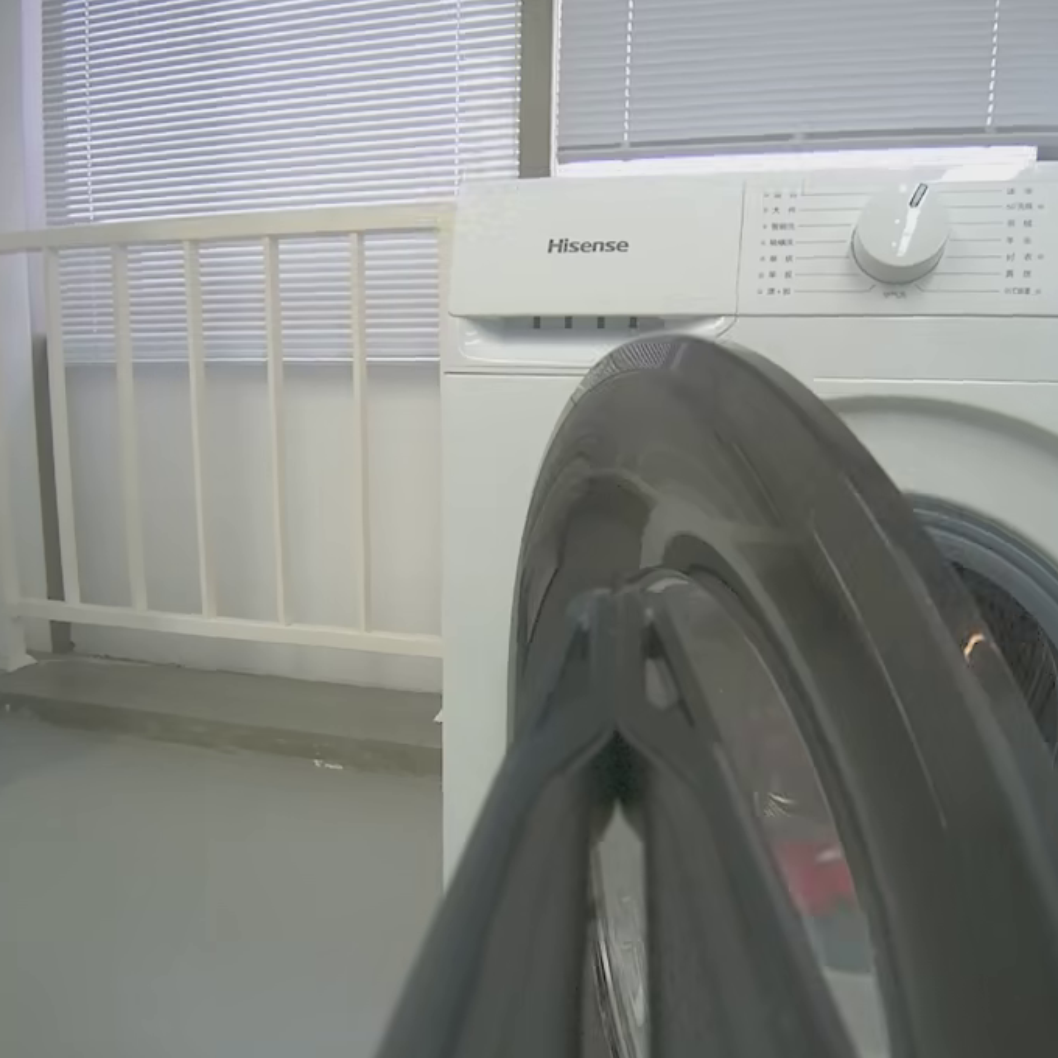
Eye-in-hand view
(1) How wide is the dial, for grasping purposes in cm? Digits only.
Solution: 5.7
(2) Which of these is closer to the viewer: the white railing at x=189, y=243 or the dial?
Solution: dial
(3) Q: distance between the dial at x=901, y=223 and the white railing at x=189, y=243 in cm? Digits only.
Solution: 149.4
